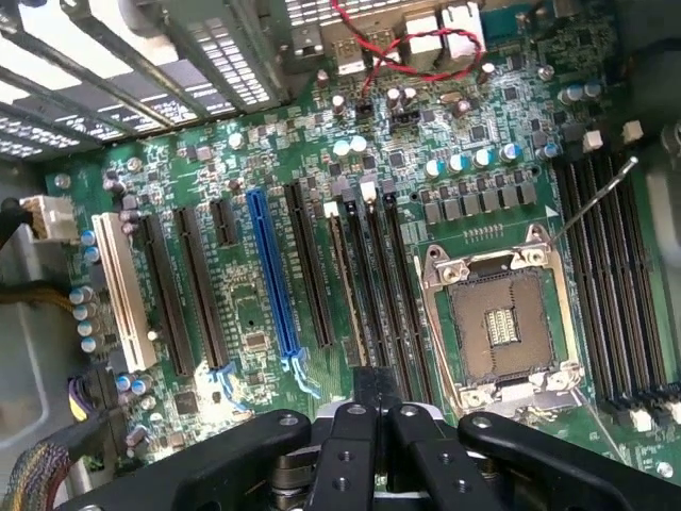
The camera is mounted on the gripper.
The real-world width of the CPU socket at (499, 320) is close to 0.08 m.
